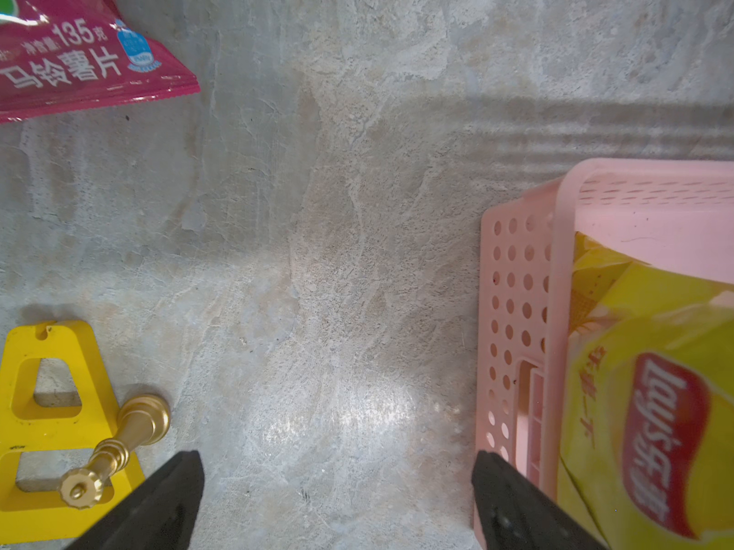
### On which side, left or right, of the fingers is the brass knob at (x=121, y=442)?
Left

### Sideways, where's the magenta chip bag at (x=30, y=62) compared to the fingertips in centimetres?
12.8 cm left

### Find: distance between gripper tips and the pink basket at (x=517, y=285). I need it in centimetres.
13.9 cm

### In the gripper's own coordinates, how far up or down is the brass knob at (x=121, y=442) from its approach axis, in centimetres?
5.4 cm down

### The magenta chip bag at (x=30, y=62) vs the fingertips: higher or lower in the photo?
Higher

